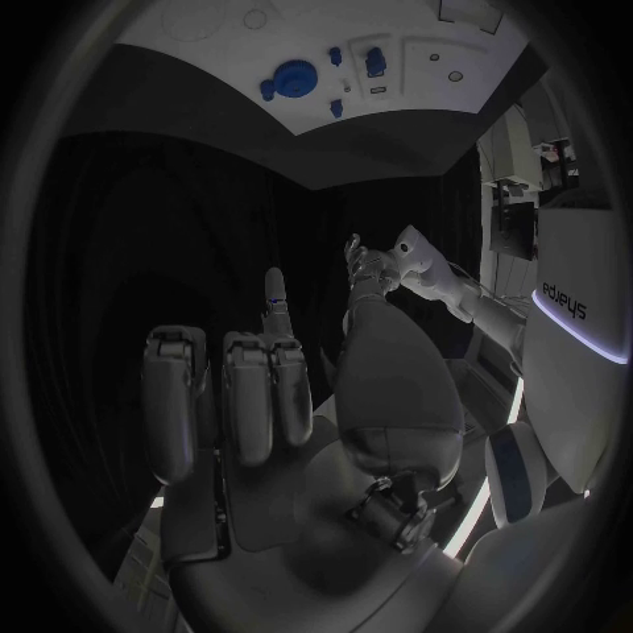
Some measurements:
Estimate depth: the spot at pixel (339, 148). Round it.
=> 0.40 m, roughly.
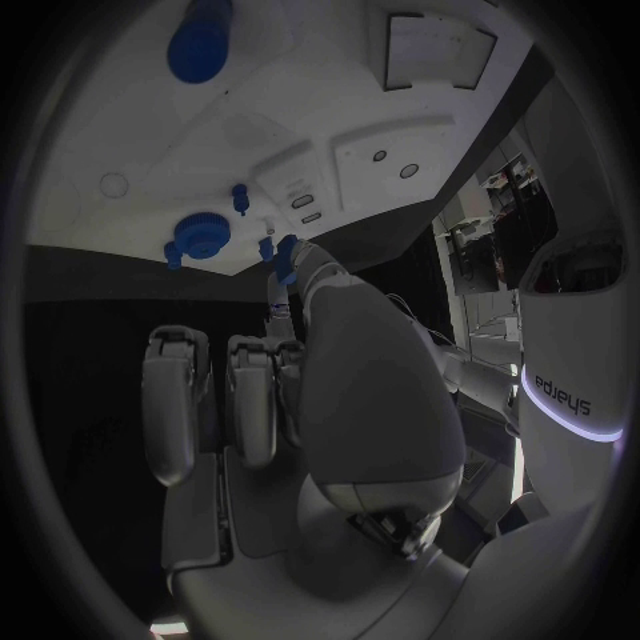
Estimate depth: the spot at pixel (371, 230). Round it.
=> 0.33 m, roughly.
